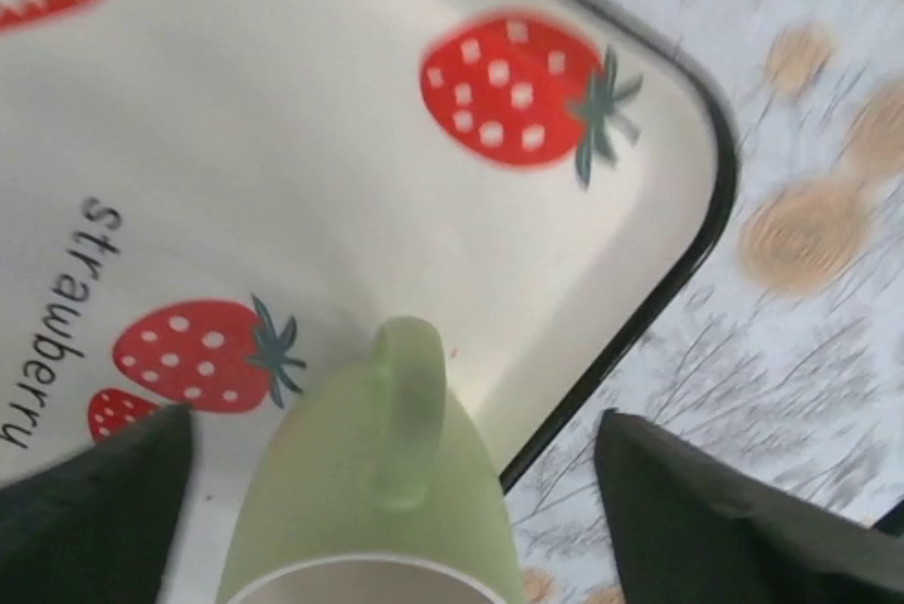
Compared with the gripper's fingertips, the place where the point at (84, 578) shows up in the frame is lower.
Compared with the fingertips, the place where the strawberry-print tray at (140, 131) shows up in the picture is higher.
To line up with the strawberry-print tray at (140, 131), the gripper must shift left.
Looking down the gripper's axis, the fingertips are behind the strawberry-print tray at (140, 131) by 11.2 centimetres.
